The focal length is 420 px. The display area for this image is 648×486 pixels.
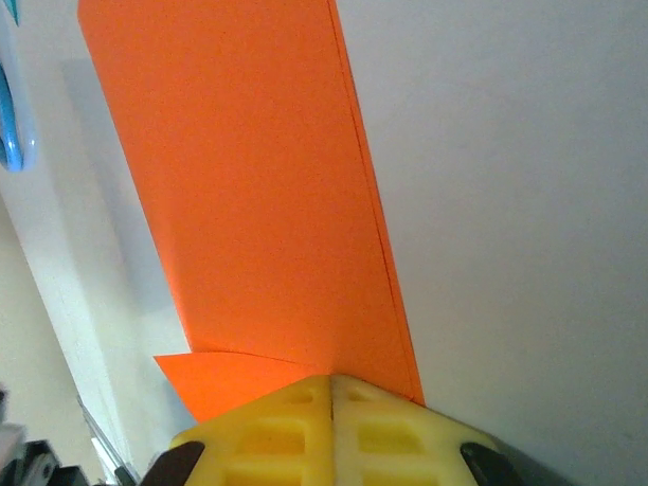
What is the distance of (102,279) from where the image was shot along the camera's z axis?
244 mm

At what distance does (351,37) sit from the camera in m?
0.06

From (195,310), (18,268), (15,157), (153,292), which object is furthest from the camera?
(18,268)

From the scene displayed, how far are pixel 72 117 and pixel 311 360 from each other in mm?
165

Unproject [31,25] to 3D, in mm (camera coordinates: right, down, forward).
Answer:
(-134, -99, 191)

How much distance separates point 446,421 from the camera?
0.07m

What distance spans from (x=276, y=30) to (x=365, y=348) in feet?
0.20

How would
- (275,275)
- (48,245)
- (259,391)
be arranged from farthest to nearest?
(48,245) > (259,391) > (275,275)

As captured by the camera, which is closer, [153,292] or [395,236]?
[395,236]

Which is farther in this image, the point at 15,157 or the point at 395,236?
the point at 15,157

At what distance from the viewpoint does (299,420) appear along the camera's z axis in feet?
0.23

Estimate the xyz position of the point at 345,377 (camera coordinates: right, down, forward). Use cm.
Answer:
(0.5, 2.8, 8.7)

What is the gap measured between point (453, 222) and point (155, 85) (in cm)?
9.1

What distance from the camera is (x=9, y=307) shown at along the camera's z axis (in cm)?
57.0

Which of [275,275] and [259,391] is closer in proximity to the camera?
[275,275]

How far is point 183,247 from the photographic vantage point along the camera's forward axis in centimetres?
13.0

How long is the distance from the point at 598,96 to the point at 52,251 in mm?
412

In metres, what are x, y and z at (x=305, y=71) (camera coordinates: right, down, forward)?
(-0.003, -0.029, 0.070)

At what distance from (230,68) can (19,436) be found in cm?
13.8

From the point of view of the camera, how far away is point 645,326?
4.5cm

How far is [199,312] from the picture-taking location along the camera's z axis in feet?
0.45

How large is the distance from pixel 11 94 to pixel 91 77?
0.18 meters

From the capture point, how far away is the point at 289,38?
0.231ft
